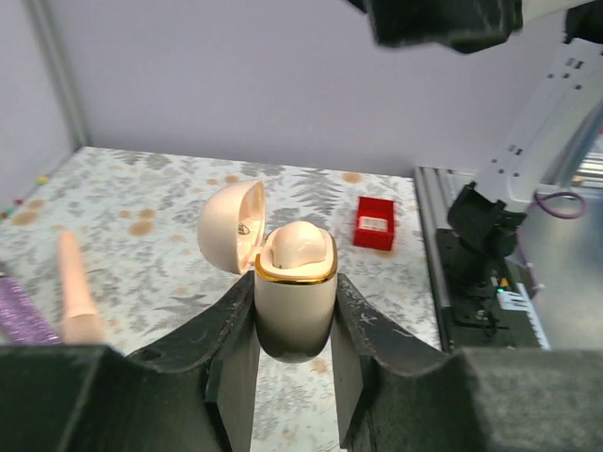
What's the cream earbud at [300, 244]'s width? Use metres.
0.014 m.
How far does the camera sit from the red box?
[A] 0.688 m
[B] 0.992 m
[C] 1.430 m
[D] 2.062 m
[A] 0.688 m
gripper aperture needed for the red box?
[A] 0.099 m
[B] 0.064 m
[C] 0.042 m
[B] 0.064 m
what is distance of the cream earbud at [300, 244] to the camera
[A] 0.106 m
[B] 0.409 m
[C] 0.208 m
[A] 0.106 m
